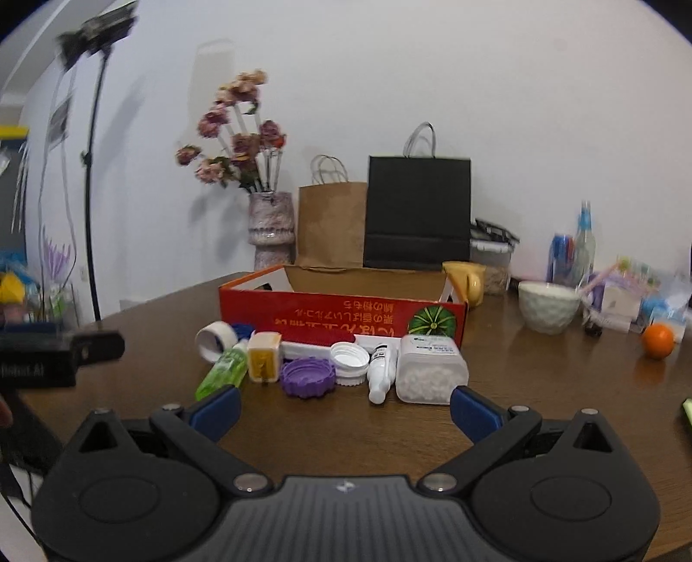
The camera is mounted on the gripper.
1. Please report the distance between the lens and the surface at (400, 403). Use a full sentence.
The camera is separated from the surface at (400, 403) by 11.3in.
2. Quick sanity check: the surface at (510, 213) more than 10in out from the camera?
Yes.
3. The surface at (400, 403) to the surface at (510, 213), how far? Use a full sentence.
From the surface at (400, 403) to the surface at (510, 213) it is 27.7in.
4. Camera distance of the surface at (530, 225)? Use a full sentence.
Looking through the camera, the surface at (530, 225) is about 29.5in away.
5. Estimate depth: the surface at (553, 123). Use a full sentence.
Measured from the camera, the surface at (553, 123) is 25.3in away.
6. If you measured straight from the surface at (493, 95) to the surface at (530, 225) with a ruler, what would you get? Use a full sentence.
From the surface at (493, 95) to the surface at (530, 225) it is 15.1in.
